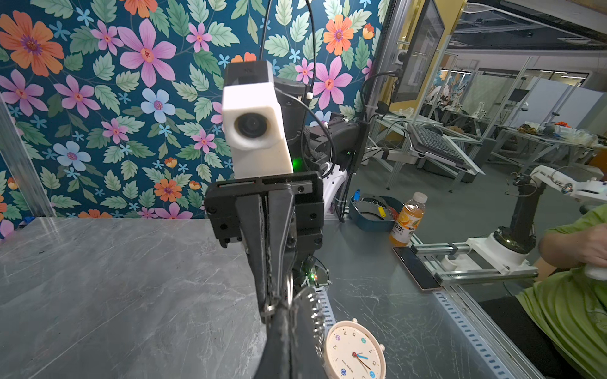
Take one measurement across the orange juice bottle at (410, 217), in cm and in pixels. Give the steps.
Actual size ≈ 20.4 cm
Opposite edges: (395, 245), (423, 193)
Size in pixels = √((423 - 395)² + (245 - 193)²) = 59 px
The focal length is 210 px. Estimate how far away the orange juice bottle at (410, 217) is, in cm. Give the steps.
Depth = focal length × actual size / size in pixels = 210 × 20.4 / 59 = 72.6 cm
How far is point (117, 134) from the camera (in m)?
0.63
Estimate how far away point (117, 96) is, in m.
0.58
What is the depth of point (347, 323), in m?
0.48
